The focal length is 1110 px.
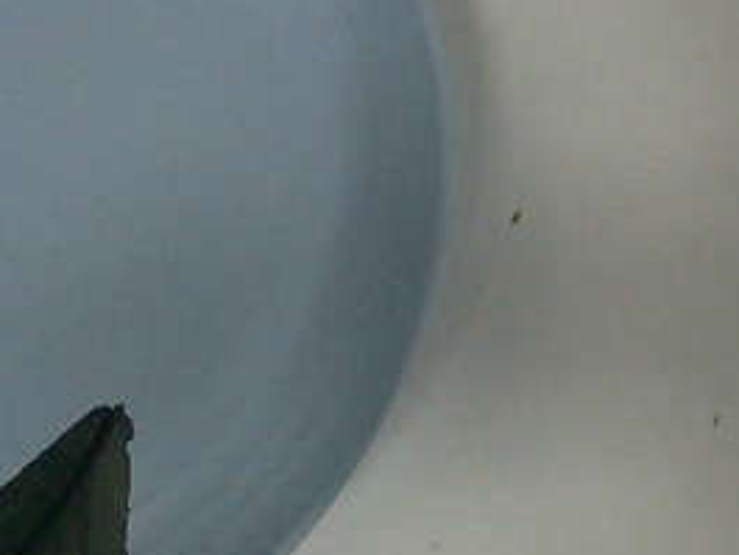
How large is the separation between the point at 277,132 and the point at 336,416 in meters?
0.066

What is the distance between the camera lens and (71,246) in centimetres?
24.9

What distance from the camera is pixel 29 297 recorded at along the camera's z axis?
0.247m

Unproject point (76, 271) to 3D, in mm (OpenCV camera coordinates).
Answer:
(-63, -2, 247)

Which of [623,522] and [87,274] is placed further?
[87,274]

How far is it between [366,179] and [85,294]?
0.215 feet

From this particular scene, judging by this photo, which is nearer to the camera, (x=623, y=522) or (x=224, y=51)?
(x=623, y=522)

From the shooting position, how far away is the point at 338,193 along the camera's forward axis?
0.787ft

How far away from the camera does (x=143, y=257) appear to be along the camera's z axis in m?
0.246

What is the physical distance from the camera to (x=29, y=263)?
24.9 cm

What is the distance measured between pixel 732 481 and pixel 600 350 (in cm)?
3.7

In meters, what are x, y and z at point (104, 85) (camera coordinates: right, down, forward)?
(-0.061, -0.045, 0.257)

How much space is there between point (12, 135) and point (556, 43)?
12.7 cm

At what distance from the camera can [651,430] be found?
0.229 metres

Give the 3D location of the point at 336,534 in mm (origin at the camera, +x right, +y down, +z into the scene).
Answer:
(-6, 51, 232)

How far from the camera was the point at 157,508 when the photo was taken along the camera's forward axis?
231 mm

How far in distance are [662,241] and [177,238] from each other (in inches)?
4.16

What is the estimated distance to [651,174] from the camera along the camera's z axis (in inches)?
9.54

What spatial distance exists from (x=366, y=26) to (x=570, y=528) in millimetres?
114

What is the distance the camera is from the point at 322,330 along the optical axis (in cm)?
23.3
